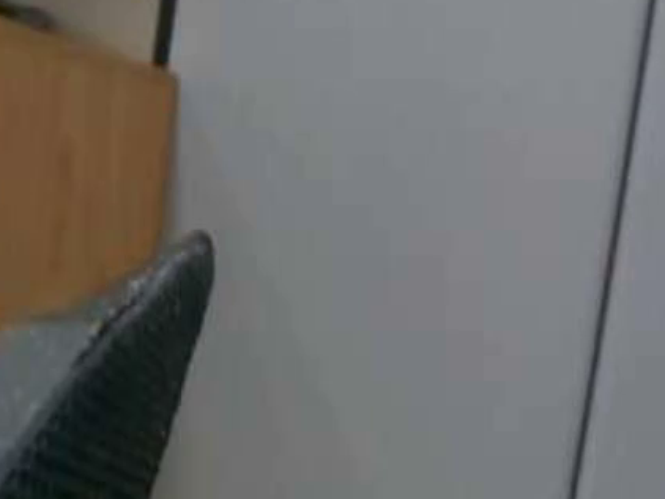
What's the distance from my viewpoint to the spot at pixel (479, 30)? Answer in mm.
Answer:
It's about 859 mm away.
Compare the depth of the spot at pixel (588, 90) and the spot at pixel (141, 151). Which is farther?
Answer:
It's the spot at pixel (141, 151).
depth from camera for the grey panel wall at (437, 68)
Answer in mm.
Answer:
880 mm or so.
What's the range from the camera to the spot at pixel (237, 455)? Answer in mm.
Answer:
1012 mm or so.
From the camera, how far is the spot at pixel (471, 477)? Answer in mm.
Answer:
Roughly 909 mm.
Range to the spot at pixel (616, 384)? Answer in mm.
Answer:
Depth: 838 mm.
